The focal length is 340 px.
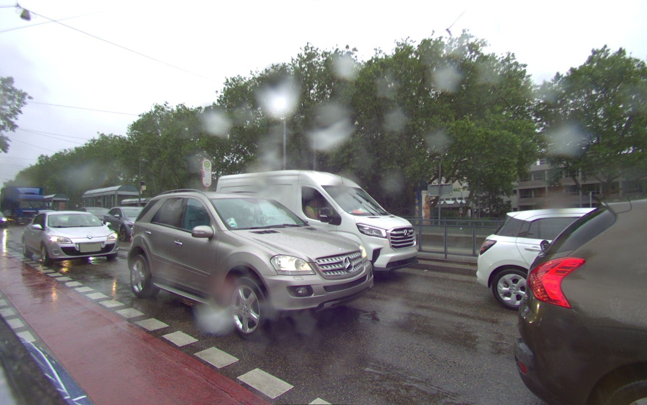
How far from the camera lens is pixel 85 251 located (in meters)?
9.13

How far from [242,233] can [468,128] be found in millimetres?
29138

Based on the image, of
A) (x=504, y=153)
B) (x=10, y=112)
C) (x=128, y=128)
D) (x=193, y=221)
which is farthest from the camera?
(x=128, y=128)

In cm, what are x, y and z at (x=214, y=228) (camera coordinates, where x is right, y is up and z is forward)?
(-134, -34, 431)

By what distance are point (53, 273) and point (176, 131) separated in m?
47.2

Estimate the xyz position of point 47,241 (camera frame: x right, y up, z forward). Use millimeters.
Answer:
(-7192, -1043, 8919)

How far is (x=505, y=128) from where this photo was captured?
30.6 m

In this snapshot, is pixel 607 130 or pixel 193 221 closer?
pixel 193 221

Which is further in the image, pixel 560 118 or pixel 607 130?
pixel 560 118

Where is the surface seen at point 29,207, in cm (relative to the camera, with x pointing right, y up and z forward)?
(-3005, -61, 3491)

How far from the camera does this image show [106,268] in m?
8.82

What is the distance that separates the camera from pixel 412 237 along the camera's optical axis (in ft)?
23.0

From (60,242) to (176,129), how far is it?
2222 inches

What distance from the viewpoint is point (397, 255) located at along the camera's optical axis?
657cm

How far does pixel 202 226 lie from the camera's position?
4.30 m

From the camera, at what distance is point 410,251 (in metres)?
6.90

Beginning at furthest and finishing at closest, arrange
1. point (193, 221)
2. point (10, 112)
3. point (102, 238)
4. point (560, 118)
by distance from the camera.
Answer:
point (560, 118) > point (10, 112) > point (102, 238) > point (193, 221)

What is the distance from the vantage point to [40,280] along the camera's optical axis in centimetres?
707

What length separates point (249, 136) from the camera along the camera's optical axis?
4942 cm

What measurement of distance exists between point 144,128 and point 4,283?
62808 millimetres

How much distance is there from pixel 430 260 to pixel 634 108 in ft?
150

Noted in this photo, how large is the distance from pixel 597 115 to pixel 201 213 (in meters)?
51.2

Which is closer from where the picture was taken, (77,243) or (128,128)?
(77,243)
